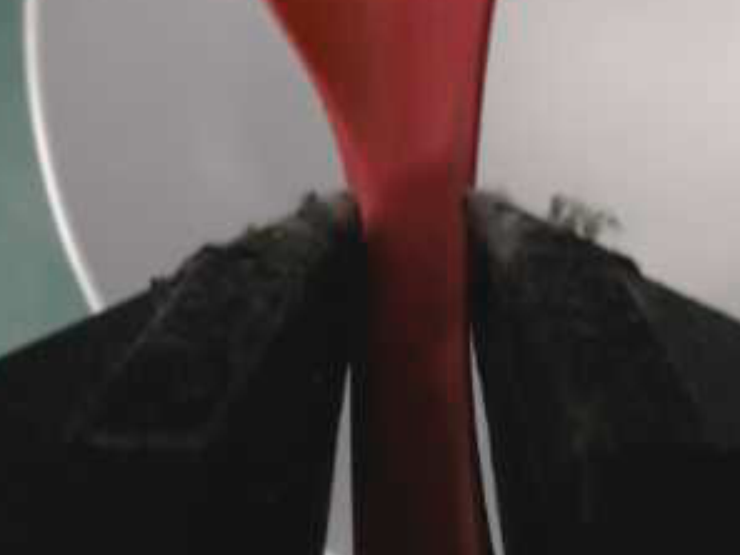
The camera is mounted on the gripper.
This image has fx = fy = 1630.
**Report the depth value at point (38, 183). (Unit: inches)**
12.3 in

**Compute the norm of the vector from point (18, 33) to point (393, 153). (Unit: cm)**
15.9 cm

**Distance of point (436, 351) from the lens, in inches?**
6.2 in

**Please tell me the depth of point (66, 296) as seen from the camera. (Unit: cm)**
31.4 cm

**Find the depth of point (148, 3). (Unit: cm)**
23.8 cm

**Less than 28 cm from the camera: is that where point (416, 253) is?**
yes

